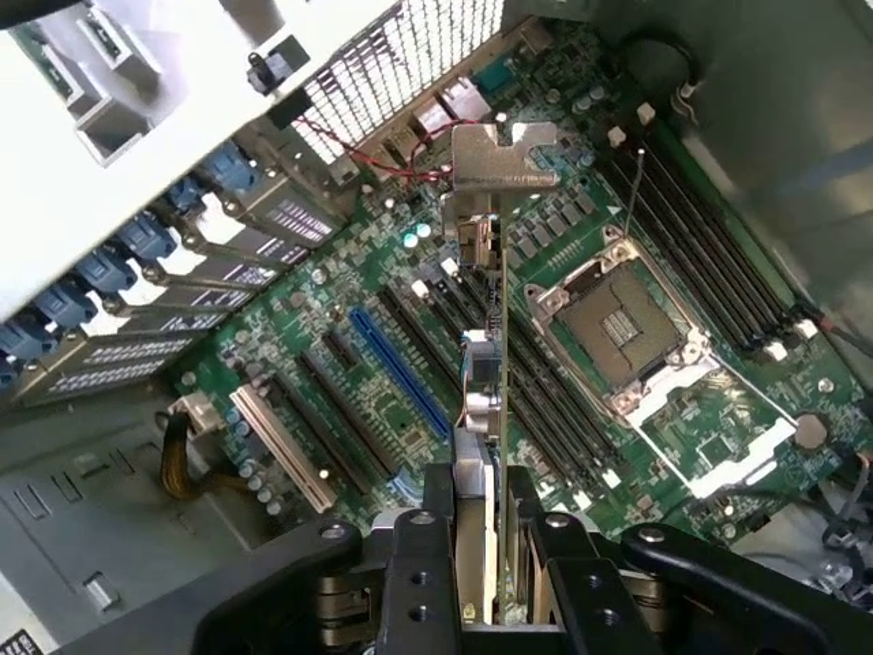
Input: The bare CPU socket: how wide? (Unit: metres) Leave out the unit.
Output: 0.048
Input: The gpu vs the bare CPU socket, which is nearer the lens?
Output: gpu
